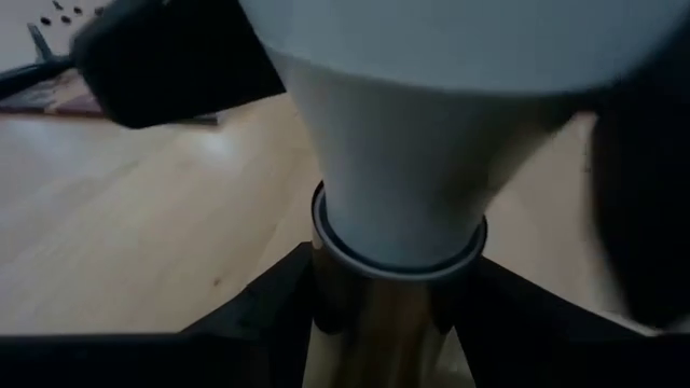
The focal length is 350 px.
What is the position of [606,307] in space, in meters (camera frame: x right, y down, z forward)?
(0.138, 0.059, 0.184)

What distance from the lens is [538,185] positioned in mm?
279

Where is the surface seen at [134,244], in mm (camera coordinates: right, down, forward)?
(-123, 27, 199)

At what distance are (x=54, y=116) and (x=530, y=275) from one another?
1.367 feet

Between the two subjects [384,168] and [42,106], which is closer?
[384,168]

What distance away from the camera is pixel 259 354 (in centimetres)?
5.5

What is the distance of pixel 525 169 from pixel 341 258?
281 mm

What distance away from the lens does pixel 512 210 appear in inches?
9.81

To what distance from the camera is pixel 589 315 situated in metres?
0.063

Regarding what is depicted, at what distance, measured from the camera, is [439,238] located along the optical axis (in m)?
0.064

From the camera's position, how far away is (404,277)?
67 millimetres

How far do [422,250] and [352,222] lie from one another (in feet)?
0.046

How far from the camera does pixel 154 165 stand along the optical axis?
267 millimetres

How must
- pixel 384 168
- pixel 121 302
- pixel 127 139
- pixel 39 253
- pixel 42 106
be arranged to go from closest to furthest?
pixel 384 168 < pixel 121 302 < pixel 39 253 < pixel 127 139 < pixel 42 106

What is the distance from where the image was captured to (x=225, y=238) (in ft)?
0.680

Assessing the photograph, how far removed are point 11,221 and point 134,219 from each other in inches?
2.73

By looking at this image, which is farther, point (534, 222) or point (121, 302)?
point (534, 222)

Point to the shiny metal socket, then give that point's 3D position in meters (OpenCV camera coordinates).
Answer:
[377,323], at (0.006, 0.028, 0.075)
